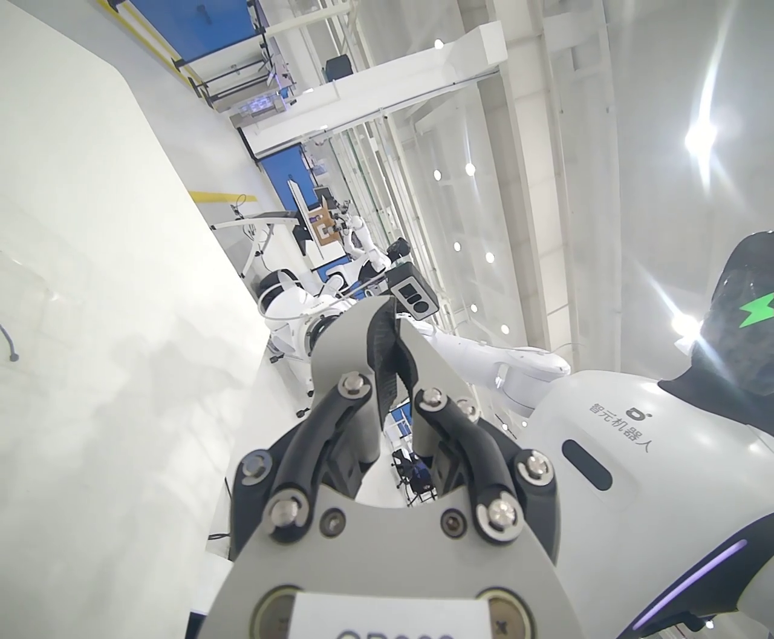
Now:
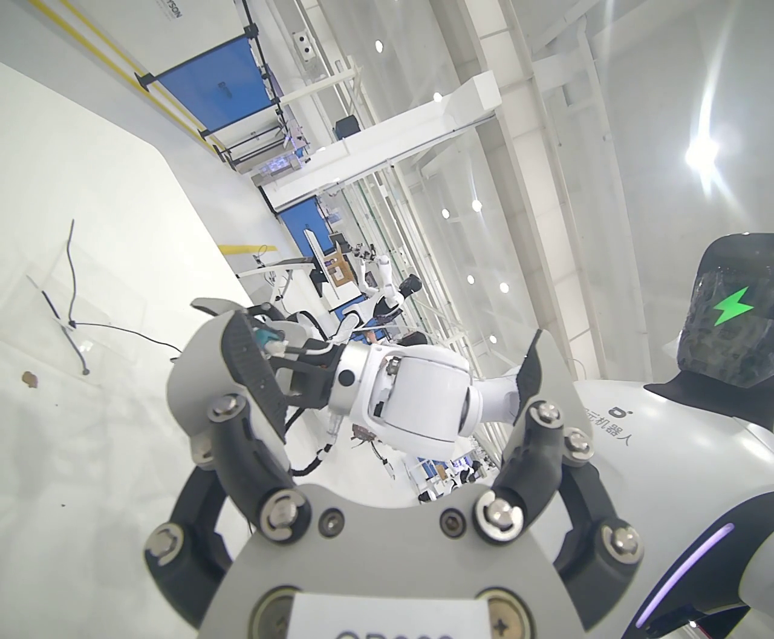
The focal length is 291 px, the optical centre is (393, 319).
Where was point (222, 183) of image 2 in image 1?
[197, 121]
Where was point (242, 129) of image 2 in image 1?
[222, 61]
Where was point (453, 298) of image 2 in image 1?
[439, 264]
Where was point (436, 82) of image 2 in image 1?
[438, 27]
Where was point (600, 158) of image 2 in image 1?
[602, 131]
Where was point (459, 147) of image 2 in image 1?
[457, 104]
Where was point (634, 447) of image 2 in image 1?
[654, 454]
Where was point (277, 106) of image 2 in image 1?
[261, 38]
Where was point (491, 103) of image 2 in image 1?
[497, 57]
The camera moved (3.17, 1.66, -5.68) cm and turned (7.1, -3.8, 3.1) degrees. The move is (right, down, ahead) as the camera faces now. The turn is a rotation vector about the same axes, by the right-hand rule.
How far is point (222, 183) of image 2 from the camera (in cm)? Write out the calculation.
Match in image 1: (197, 121)
Lens distortion: too large to triangulate
Depth: about 353.7 cm
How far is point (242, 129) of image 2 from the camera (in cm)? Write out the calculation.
Match in image 1: (222, 61)
Lens distortion: too large to triangulate
Depth: about 389.0 cm
